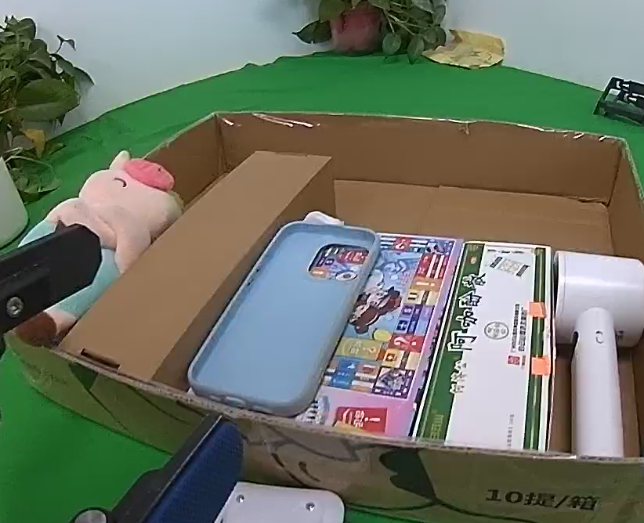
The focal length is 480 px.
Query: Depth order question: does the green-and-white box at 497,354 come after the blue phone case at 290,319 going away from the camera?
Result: No
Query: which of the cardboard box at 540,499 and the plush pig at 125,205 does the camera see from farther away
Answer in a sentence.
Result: Seen from the camera, of the cardboard box at 540,499 and the plush pig at 125,205 the further one is the plush pig.
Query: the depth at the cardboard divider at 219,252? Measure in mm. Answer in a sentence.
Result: The cardboard divider at 219,252 appears at a camera distance of 311 millimetres.
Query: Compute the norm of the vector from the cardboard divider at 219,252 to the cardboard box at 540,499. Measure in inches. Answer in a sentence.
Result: The cardboard box at 540,499 lies at a distance from the cardboard divider at 219,252 of about 9.3 inches.
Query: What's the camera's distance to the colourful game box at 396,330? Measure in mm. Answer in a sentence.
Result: The distance from the camera to the colourful game box at 396,330 is 263 millimetres.
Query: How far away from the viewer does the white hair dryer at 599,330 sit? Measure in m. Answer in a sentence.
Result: The white hair dryer at 599,330 lies at roughly 0.224 metres from the camera.
